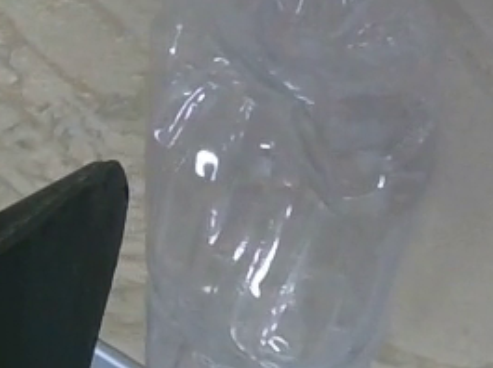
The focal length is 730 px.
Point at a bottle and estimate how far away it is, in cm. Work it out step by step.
Location: (291, 129)
Edges: (147, 194), (415, 207)
Size in the image = √((415 - 147)² + (207 - 194)²) = 268 px
Actual size ≈ 7.9 cm
Depth = focal length · actual size / size in the image = 730 · 7.9 / 268 = 21.5 cm
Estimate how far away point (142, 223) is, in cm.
23.2
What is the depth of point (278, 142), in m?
0.200
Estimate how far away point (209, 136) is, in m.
0.202
